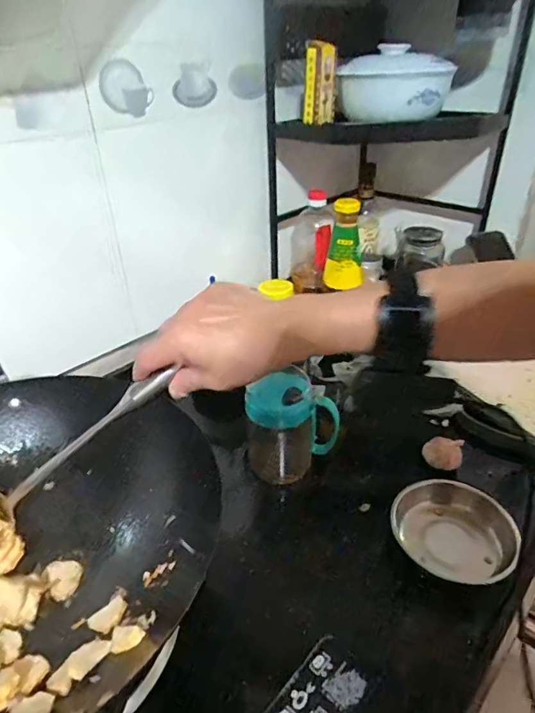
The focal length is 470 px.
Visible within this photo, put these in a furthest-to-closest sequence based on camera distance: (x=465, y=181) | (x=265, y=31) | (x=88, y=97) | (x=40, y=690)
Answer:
(x=465, y=181) > (x=265, y=31) > (x=88, y=97) > (x=40, y=690)

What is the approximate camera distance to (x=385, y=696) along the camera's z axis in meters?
0.39

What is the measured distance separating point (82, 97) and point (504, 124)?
0.60m

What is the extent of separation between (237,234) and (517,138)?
0.52 meters

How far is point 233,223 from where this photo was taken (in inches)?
34.05

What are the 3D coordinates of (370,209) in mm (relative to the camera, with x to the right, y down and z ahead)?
(201, -288, 913)

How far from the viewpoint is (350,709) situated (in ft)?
1.25

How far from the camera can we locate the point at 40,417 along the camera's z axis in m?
0.50

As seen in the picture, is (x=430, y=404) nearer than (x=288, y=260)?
Yes

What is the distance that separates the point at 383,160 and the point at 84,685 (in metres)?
0.80

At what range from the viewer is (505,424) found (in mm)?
632

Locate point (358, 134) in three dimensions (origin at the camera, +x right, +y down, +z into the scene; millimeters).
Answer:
(134, -327, 687)

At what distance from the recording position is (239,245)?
907mm

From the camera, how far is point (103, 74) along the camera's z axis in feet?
1.90

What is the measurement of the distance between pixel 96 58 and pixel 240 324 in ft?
1.45

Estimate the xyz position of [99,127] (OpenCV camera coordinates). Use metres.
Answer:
(-0.215, -0.293, 0.597)

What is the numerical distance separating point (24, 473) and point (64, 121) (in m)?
0.41

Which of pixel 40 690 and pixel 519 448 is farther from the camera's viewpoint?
pixel 519 448

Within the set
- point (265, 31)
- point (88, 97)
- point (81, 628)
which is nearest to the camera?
point (81, 628)

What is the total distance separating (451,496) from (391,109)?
0.58 m

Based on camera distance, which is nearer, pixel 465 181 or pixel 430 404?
pixel 430 404

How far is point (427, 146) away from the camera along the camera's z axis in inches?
28.70

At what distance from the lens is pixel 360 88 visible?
2.348 ft
